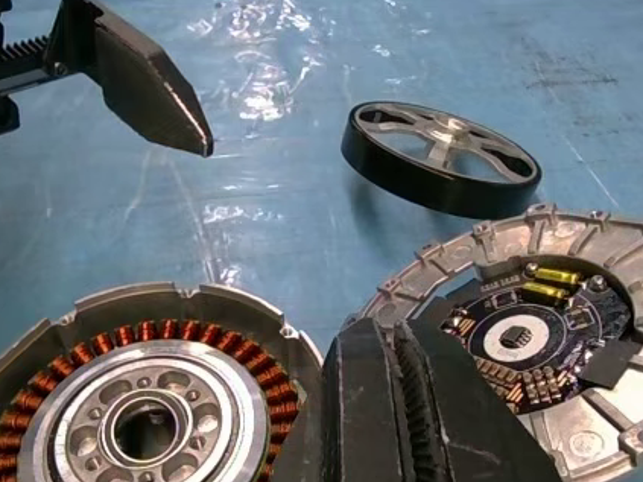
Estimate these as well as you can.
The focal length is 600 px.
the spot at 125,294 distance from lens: 173 mm
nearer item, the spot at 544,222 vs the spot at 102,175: The spot at 544,222
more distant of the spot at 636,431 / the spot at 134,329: The spot at 134,329
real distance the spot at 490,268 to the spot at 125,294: 104 mm
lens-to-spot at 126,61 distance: 172 mm
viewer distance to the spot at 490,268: 167 mm
